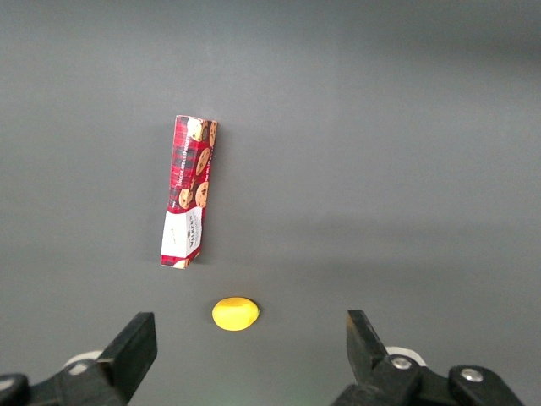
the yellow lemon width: 0.057 meters
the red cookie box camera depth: 0.476 meters
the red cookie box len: 0.231 meters
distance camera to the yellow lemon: 0.573 meters
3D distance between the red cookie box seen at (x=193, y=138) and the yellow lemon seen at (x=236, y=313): 0.306 meters
